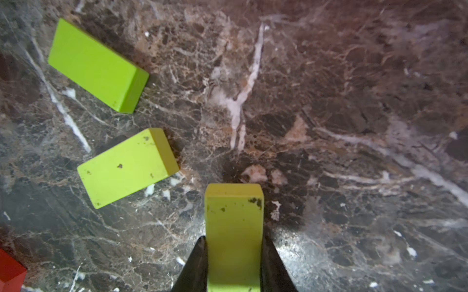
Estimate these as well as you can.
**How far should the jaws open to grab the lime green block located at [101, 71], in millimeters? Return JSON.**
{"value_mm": 29}

